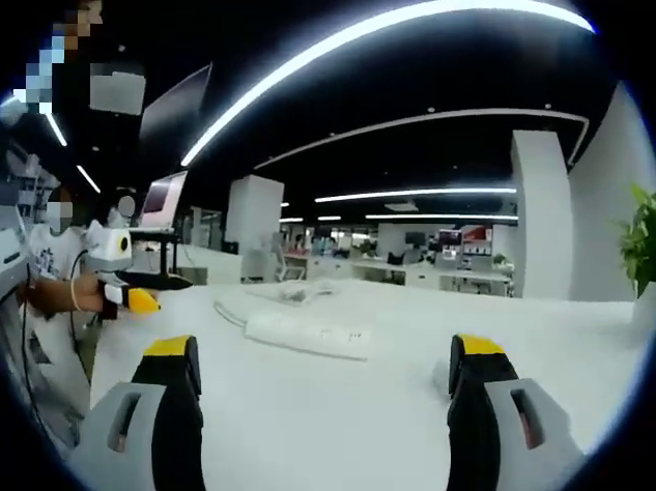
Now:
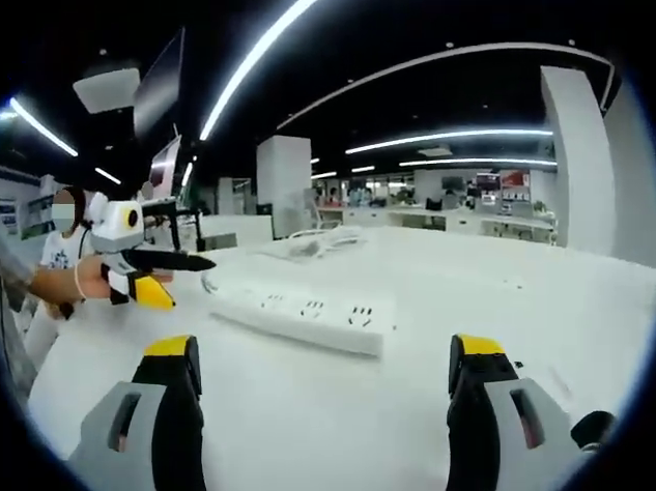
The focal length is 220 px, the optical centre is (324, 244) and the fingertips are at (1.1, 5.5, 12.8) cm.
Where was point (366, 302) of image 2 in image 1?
[354, 330]
